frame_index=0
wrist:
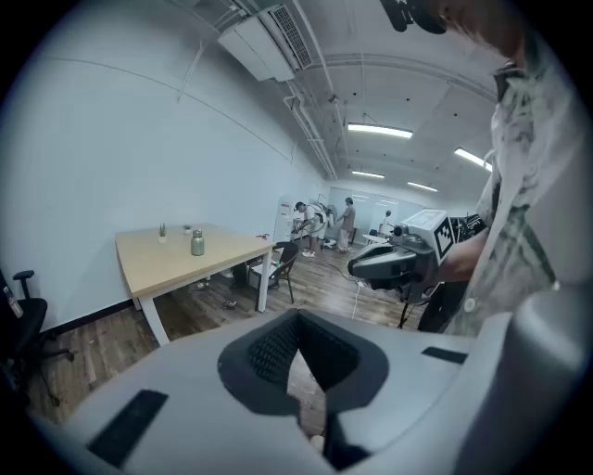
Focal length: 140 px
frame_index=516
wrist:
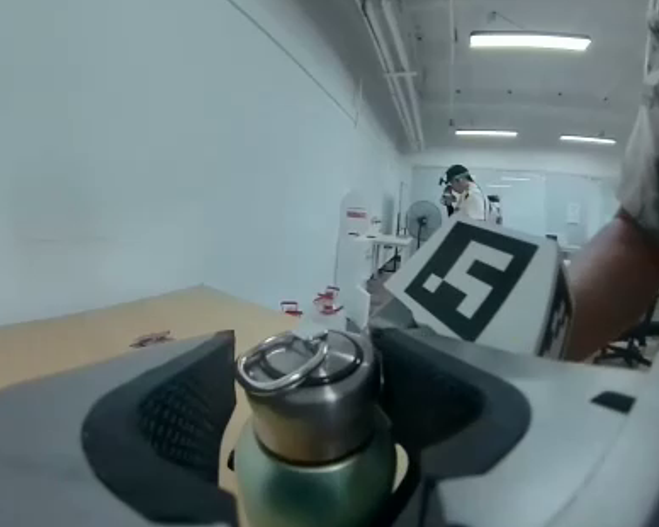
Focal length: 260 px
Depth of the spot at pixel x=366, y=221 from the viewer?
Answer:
2.5 meters
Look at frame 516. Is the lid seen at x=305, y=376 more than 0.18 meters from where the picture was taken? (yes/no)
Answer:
no
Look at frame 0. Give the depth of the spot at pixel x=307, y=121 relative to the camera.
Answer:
2.2 meters
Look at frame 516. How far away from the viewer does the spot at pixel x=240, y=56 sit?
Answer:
0.9 meters
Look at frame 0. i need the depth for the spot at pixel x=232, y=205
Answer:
1.9 meters
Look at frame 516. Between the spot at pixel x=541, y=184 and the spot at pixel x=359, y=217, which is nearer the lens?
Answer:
the spot at pixel x=359, y=217
